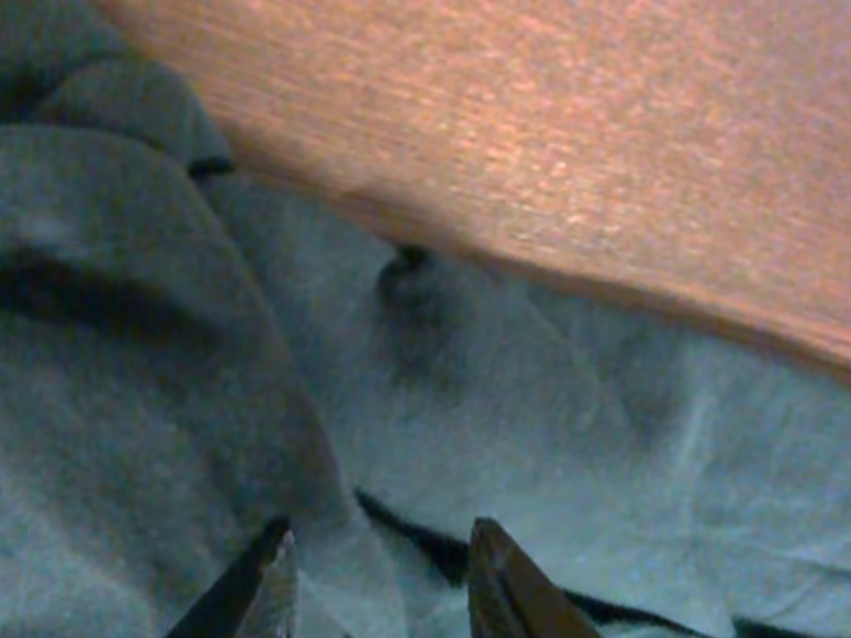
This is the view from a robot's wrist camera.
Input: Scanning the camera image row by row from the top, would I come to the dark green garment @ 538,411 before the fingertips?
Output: Yep.
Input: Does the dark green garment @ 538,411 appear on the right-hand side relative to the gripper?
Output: Yep.
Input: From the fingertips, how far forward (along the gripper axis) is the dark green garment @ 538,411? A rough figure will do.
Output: That'd be 3 inches.
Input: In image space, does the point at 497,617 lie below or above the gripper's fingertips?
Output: The point at 497,617 appears below the gripper's fingertips in the 2D image.
